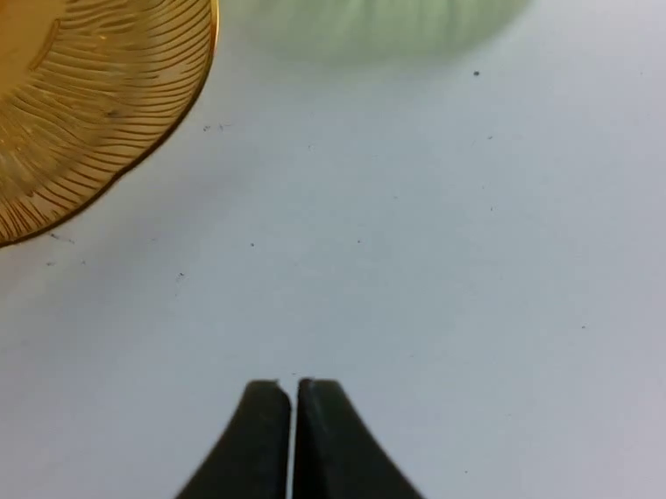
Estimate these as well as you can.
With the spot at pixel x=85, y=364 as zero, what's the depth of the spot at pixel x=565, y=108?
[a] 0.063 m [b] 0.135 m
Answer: a
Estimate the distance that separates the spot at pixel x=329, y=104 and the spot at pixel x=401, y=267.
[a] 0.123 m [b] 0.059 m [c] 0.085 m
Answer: c
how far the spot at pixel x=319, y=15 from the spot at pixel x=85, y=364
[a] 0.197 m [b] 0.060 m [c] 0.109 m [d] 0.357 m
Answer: a
